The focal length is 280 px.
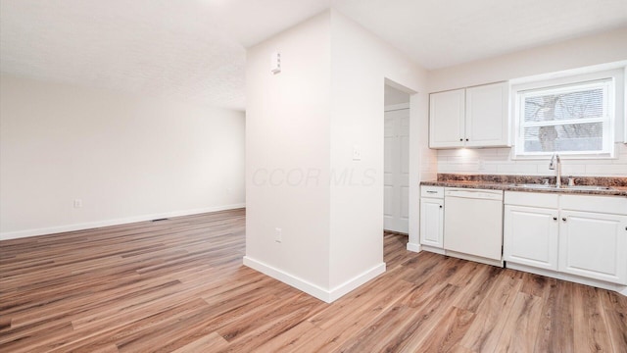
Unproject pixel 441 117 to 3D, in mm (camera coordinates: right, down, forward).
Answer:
(1658, -769, 3668)

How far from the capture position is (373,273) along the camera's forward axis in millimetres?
2768

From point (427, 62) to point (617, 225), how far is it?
2.42m

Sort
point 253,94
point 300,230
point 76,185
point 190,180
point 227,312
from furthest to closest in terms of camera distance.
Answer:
1. point 190,180
2. point 76,185
3. point 253,94
4. point 300,230
5. point 227,312

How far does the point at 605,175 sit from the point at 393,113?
8.38 feet

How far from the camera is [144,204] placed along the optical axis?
5520mm

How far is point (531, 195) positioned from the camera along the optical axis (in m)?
2.82

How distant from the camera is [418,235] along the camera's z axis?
3.63m

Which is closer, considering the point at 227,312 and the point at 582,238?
the point at 227,312

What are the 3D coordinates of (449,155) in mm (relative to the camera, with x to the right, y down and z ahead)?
(1871, -290, 3898)

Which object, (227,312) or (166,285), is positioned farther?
(166,285)

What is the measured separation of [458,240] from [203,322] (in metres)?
2.79

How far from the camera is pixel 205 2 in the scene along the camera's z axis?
2.24 meters

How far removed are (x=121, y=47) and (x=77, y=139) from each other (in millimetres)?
2538

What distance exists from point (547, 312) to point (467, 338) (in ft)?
2.74

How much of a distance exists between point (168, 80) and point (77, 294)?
3.21 metres

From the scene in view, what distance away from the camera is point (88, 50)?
3248 mm

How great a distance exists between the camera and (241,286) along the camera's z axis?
2.58 m

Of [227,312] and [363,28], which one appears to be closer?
[227,312]

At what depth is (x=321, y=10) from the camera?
229cm

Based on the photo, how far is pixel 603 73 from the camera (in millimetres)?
2939

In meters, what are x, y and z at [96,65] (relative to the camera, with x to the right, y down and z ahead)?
(-2.87, -1.47, 3.74)

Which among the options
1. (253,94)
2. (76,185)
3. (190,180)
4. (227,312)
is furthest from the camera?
(190,180)
